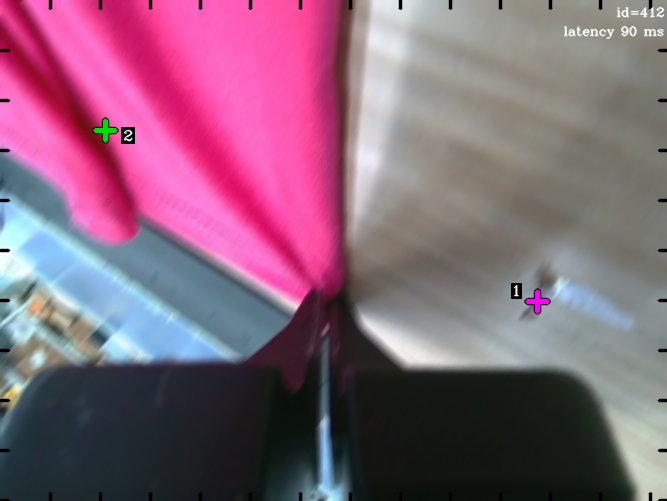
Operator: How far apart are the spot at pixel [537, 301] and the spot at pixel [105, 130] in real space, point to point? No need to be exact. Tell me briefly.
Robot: Around 6in, point to point.
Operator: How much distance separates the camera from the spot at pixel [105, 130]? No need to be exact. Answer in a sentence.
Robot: The camera is 6in from the spot at pixel [105, 130].
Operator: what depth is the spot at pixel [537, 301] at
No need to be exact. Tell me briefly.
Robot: 4in from the camera.
